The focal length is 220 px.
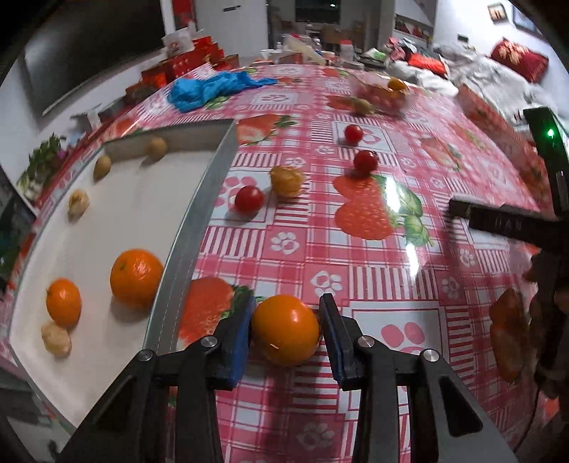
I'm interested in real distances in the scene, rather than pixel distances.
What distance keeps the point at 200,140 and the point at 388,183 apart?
0.664ft

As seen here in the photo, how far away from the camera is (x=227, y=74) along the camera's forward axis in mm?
339

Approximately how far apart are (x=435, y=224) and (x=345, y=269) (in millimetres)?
100

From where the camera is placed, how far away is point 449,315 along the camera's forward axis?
11.6 cm

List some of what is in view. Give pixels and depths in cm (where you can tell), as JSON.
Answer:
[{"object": "crumpled blue cloth", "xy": [210, 89], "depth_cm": 30.5}, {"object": "large dark screen", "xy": [92, 46]}, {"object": "round table", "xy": [355, 256], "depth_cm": 14.5}, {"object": "white door", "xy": [227, 17]}, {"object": "red embroidered cushion", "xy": [519, 59]}]

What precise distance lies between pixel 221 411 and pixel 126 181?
0.24 m

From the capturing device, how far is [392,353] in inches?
2.83

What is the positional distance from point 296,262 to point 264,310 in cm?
4.9

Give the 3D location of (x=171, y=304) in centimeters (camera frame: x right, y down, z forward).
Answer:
(-6.4, 3.4, 10.7)

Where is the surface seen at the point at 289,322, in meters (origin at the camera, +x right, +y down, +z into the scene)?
(0.001, 0.037, 0.098)

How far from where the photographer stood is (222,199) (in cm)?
17.8

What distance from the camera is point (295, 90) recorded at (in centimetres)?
33.8

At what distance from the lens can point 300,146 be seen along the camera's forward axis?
0.724ft

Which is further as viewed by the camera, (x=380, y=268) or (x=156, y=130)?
(x=156, y=130)

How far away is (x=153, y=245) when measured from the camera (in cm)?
14.8

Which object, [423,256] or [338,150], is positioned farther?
[338,150]

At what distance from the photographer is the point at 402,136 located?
24.6cm

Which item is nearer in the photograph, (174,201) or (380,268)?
(380,268)
